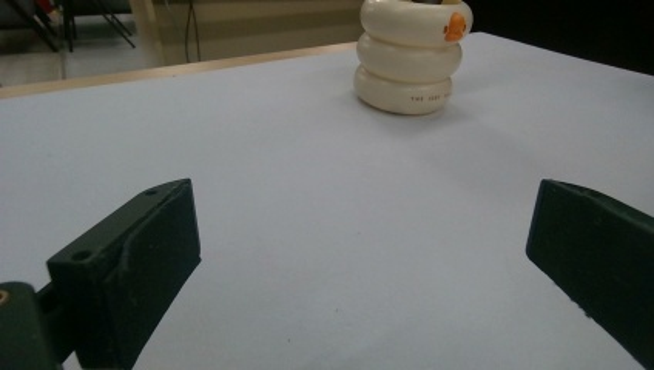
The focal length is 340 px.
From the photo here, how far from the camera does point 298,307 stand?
0.16 m

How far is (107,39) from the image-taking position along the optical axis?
110.61 inches

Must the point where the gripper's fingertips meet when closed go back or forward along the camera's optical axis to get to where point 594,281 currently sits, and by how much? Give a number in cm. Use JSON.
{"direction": "back", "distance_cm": 4.0}

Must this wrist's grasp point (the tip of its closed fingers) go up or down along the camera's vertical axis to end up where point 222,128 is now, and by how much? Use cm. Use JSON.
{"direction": "up", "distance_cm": 5.5}

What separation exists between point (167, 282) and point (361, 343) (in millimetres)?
95

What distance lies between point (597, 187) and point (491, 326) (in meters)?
0.17

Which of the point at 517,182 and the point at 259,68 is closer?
the point at 517,182

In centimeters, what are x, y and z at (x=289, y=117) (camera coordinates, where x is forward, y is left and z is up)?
(31.1, 3.4, 6.2)

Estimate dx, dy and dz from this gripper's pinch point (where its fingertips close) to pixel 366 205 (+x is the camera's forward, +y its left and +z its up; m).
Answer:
(0.104, -0.016, -0.007)

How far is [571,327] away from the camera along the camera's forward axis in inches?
6.09

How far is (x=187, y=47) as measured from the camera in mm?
1388

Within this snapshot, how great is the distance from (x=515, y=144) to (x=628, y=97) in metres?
0.23

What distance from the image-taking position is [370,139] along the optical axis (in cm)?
28.6

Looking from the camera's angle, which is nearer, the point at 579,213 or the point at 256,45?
the point at 579,213

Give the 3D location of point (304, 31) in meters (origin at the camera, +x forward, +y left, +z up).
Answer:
(1.603, 0.101, 0.736)

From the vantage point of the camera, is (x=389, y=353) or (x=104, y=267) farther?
(x=389, y=353)

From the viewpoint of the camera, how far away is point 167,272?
3.13 inches

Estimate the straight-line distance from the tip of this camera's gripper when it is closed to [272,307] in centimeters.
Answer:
7.5

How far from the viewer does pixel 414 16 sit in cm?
27.4

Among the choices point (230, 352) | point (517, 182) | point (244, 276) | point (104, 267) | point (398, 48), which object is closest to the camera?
point (104, 267)

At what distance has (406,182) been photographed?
0.785 ft

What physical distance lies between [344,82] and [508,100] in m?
0.19

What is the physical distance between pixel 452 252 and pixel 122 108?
1.000 feet

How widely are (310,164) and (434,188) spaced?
0.09 metres

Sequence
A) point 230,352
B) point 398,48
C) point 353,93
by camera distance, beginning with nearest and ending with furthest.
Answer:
point 230,352 → point 398,48 → point 353,93

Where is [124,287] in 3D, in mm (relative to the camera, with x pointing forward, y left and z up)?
(63, 38, -20)

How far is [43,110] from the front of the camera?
0.962ft
